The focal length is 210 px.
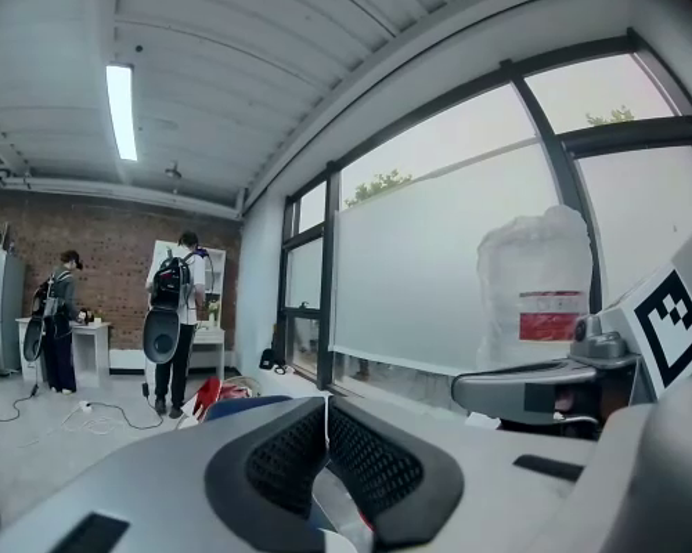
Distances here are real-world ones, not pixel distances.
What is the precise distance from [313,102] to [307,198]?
1.22 metres

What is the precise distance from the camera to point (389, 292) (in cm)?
155.1

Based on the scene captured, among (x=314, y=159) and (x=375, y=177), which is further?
(x=314, y=159)

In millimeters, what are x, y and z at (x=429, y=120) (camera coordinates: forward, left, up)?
(1448, -682, 1247)

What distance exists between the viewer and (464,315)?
44.87 inches

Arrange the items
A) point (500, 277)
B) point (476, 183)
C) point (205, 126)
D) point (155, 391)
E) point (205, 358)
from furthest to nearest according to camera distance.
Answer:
point (205, 358) > point (205, 126) > point (155, 391) > point (476, 183) > point (500, 277)

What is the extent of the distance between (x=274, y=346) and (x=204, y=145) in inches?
106.01

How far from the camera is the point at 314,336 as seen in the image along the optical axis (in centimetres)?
224.5

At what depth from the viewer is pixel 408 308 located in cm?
141.3

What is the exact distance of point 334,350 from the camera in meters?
1.83

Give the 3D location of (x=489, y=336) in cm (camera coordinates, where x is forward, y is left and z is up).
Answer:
(49.0, -38.1, -15.2)

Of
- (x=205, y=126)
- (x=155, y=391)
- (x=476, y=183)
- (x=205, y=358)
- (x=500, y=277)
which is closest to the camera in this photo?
(x=500, y=277)

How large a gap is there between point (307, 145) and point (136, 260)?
2.94 metres

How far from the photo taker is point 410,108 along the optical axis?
1477 millimetres

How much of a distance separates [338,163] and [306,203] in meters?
0.76

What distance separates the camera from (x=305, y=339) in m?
2.39

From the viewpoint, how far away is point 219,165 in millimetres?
2461

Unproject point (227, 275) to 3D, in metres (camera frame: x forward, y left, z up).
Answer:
(3.266, 2.019, 0.037)

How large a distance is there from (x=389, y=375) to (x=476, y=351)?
0.70 metres

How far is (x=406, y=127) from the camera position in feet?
5.17

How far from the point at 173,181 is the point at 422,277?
3.79 meters

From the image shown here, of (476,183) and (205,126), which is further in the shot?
(205,126)
